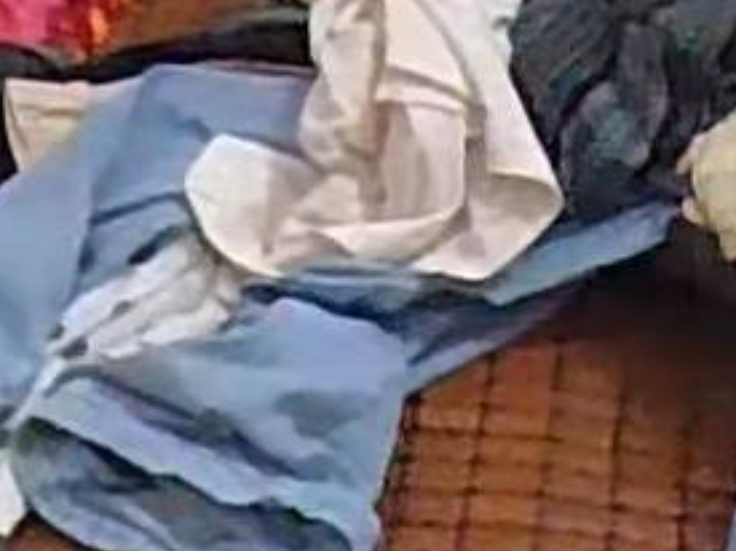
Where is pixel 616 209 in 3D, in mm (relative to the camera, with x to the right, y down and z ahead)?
(103, -27, 742)

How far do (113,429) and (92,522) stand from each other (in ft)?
0.117

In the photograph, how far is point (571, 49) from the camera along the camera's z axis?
771 mm

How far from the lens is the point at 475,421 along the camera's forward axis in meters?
0.725

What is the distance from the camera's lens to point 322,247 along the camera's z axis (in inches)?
29.30

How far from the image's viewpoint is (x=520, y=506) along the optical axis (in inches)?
27.26

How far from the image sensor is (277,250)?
772 millimetres

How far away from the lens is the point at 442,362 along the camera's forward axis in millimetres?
741

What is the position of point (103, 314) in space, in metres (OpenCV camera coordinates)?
(-0.108, 0.016, 0.747)

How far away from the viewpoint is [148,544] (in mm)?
658

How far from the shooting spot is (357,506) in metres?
0.657

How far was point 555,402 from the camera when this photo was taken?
2.392 feet

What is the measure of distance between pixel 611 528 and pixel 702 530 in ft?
0.116

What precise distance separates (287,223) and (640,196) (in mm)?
152

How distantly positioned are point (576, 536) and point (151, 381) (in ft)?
0.561

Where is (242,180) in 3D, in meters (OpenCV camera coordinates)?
(-0.054, -0.041, 0.789)
